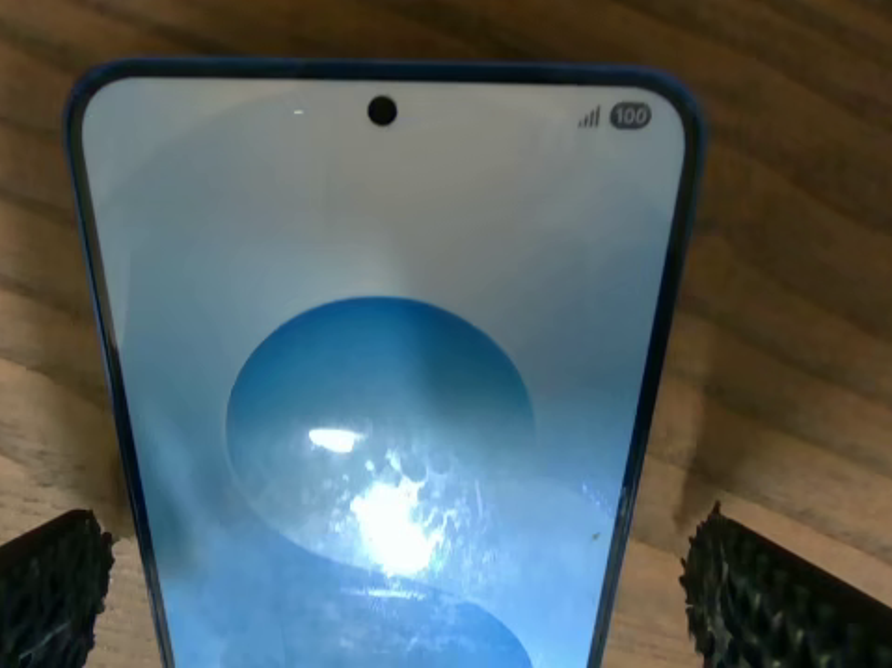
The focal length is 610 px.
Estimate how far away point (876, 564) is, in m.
0.108
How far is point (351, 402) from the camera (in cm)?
8.3
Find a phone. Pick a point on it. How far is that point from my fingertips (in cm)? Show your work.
Where the fingertips would meet: at (396, 548), depth ≈ 9.5 cm
Phone: at (388, 231), depth ≈ 7.4 cm
Ahead = object depth − fingertip depth = 7.4 − 9.5 = -2.1 cm
Right of the fingertips ≈ -0.1 cm
Down from the fingertips ≈ -4.6 cm
Distance = √(ahead² + right² + down²) = √((-2.1)² + (-0.1)² + (-4.6)²) = 5.1 cm
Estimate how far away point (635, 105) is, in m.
0.069
